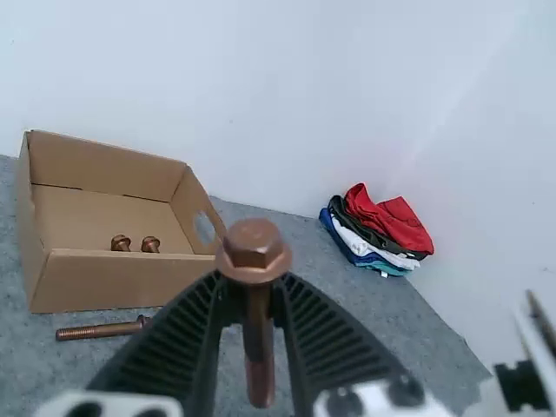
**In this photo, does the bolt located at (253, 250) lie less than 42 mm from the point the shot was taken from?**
no

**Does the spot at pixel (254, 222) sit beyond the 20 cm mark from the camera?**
no

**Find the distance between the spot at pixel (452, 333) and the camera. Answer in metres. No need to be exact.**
0.70 m

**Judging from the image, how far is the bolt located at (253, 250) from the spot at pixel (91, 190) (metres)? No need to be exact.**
0.44 m

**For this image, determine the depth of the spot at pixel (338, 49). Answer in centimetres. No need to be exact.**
59 cm

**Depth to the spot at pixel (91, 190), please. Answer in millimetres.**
478 mm

